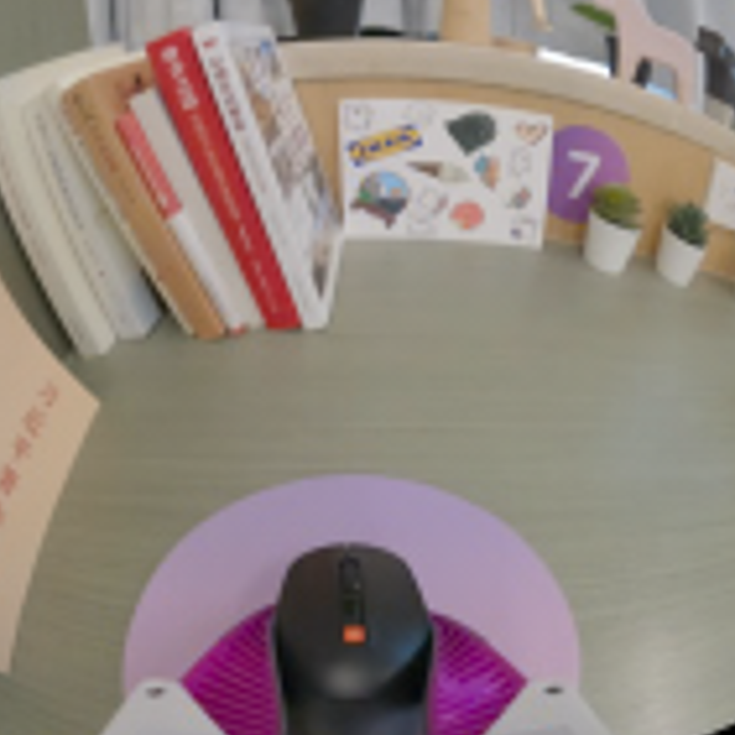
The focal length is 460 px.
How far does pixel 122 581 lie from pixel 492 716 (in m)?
0.217

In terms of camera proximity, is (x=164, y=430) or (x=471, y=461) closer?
(x=471, y=461)

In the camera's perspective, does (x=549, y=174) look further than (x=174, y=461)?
Yes

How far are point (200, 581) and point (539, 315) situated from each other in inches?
12.97

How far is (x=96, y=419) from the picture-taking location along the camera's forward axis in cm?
29.6

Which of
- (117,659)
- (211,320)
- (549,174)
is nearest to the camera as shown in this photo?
(117,659)

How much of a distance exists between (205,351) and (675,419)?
371 millimetres

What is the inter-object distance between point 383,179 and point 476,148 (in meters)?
0.100

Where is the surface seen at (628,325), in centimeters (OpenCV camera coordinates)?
(23.9, -4.7, 37.1)

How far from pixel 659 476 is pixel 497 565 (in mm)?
141

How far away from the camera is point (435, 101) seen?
383 millimetres

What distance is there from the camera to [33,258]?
275 millimetres

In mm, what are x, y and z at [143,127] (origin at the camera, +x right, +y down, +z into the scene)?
(-138, -161, 237)

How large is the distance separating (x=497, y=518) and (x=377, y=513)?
2.64 inches

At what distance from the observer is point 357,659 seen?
0.100 metres

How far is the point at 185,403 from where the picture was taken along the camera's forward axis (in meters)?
0.305

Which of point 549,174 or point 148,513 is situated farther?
point 549,174

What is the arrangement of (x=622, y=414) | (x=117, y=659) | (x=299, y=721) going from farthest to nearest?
(x=622, y=414) > (x=117, y=659) > (x=299, y=721)

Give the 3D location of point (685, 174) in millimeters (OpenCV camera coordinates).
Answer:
(371, -244, 394)

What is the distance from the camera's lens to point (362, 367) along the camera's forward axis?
0.327 m

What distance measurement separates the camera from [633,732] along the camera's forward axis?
0.462 ft

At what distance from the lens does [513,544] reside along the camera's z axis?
22.0 cm

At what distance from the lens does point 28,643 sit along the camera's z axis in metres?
0.170
